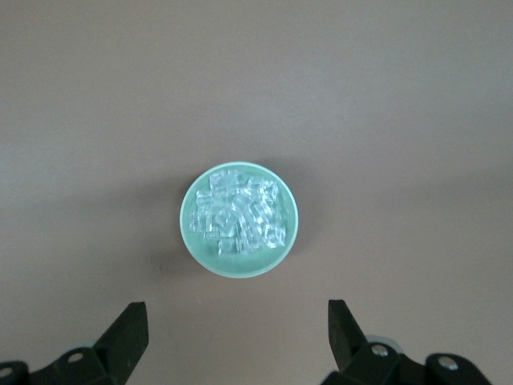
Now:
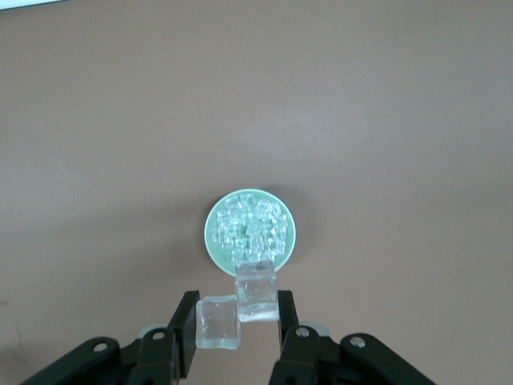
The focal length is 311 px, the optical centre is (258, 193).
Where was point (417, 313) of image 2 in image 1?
[443, 312]
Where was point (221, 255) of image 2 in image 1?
[202, 247]
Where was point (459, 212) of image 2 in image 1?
[499, 190]
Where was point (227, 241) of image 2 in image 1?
[209, 229]
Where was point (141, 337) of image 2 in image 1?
on the gripper
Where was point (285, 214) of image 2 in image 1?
[284, 194]
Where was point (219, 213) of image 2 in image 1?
[199, 194]
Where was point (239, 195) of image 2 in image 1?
[225, 170]
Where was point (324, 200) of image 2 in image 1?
[332, 177]
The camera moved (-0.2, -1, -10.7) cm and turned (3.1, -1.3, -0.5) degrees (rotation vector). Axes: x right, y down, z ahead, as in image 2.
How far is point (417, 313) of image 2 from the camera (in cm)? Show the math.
Same point in image 1: (443, 312)
Lens distortion: small
Without the rotation = (443, 312) rotated by (-3.1, 1.3, 0.5) degrees = (456, 335)
Shift in x = 456 − 417 = 39 px
Pixels from centre = 456 − 258 = 198 px
Depth = (focal length × move right − pixels from centre × move ahead) ÷ shift = (311 × (-0.2) − 198 × (-10.7)) ÷ 39 = (-62.2 − (-2118.6)) ÷ 39 = 2056.4 ÷ 39 = 52.7 cm
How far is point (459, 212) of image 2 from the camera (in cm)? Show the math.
Same point in image 1: (499, 190)
Lens distortion: small
Without the rotation = (499, 190) rotated by (-3.1, 1.3, 0.5) degrees = (511, 209)
Shift in x = 511 − 459 = 52 px
Pixels from centre = 511 − 258 = 253 px
Depth = (focal length × move right − pixels from centre × move ahead) ÷ shift = (311 × (-0.2) − 253 × (-10.7)) ÷ 52 = (-62.2 − (-2707.1)) ÷ 52 = 2644.9 ÷ 52 = 50.9 cm
